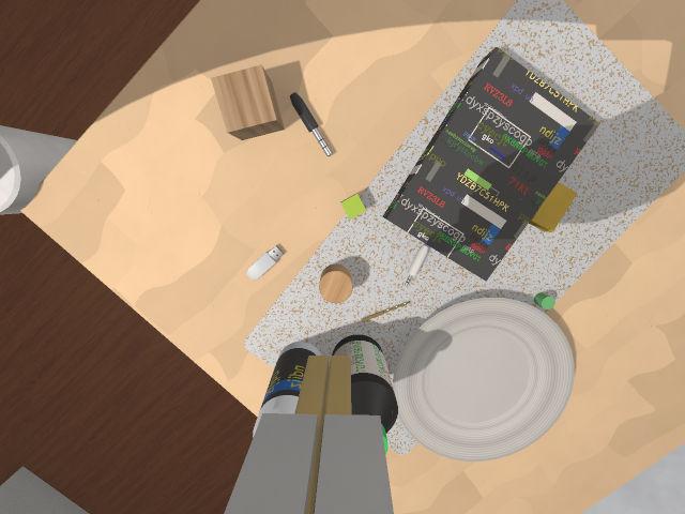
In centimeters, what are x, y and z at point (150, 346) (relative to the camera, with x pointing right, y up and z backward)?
(-77.1, -35.9, -126.8)

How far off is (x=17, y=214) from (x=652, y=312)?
1.747 metres

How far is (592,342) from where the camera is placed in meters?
0.374

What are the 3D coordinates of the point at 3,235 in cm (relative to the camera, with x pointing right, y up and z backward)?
(-125.1, 8.1, -116.7)

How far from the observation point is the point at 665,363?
0.381 meters

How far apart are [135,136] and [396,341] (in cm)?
35.1

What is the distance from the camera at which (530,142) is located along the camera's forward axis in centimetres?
29.7

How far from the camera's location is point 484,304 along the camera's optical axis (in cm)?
34.3

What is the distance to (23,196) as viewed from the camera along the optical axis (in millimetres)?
315

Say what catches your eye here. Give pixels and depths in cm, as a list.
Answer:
- bottle [369, 380]: 27.6 cm
- block [353, 206]: 31.5 cm
- plug [264, 262]: 33.9 cm
- cylinder [335, 284]: 31.8 cm
- cube [247, 103]: 27.2 cm

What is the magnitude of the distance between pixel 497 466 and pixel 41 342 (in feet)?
5.366

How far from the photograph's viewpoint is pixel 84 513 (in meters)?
1.411

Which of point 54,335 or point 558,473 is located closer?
point 558,473

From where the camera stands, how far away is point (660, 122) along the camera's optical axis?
32.2 centimetres

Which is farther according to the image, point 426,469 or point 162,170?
point 426,469

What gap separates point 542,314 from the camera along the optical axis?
346 mm

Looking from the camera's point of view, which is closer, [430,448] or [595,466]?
[430,448]

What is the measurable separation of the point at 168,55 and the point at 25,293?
1.432 meters
